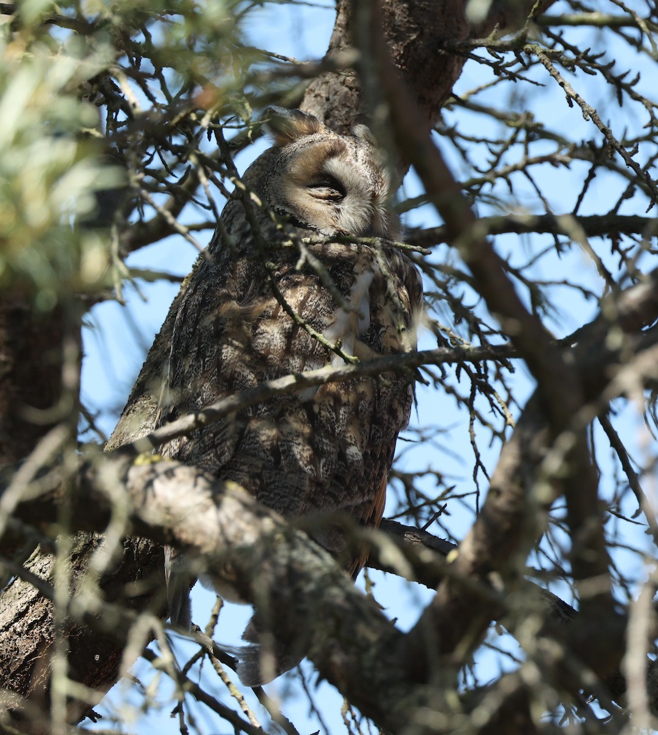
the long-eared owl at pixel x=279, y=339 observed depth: 71cm
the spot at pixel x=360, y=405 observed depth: 73cm
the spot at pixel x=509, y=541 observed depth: 49cm
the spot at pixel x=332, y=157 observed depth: 83cm
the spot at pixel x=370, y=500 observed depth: 74cm
